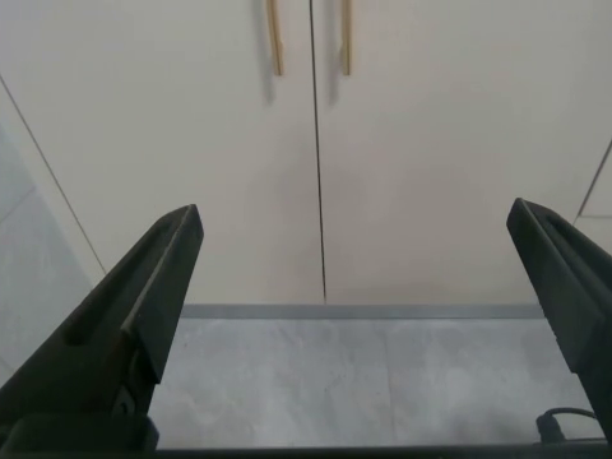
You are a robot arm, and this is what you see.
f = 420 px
I'd like the distance from the camera to the spot at (353, 92). (Unit: mm)
Answer:
517 mm.
Please determine how far apart the spot at (121, 139) and the spot at (162, 423) are. (Unit: mm)
Answer:
504 mm.
Which of the two, the spot at (72, 204) or the spot at (212, 309), is further from the camera?
Answer:
The spot at (212, 309).
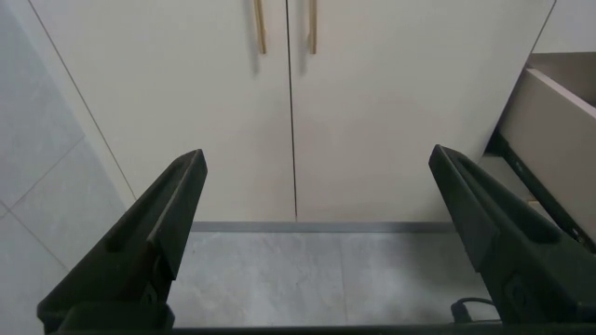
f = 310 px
I'd like the distance from the camera to the spot at (412, 185). (Unit: mm)
Answer:
690 mm.
Please determine how far apart the spot at (140, 33) and the spot at (303, 85) are. (Unit: mm)
Answer:
283 mm.
Which of the two, the spot at (247, 272) or the spot at (303, 85), is further from the camera?
Answer:
The spot at (247, 272).
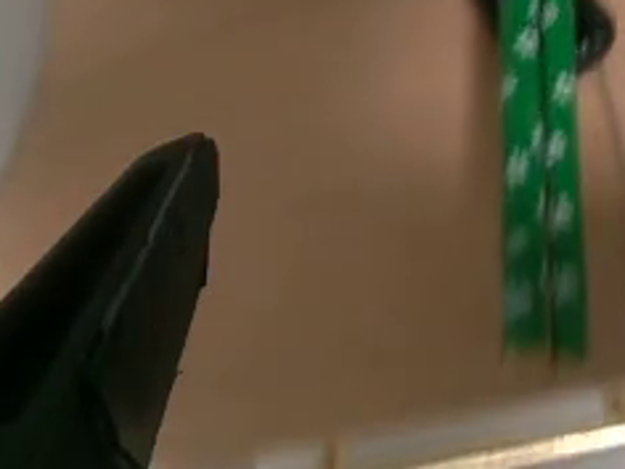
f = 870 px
I'd like the distance from the camera to the spot at (316, 438). (Unit: mm)
Answer:
179 mm.
Please determine how far apart the spot at (517, 263) and the spot at (316, 438) are. (Unit: mm)
Answer:
53 mm.
Which of the two, the spot at (350, 1) or the spot at (517, 263), is further from the camera?
Answer:
The spot at (350, 1).
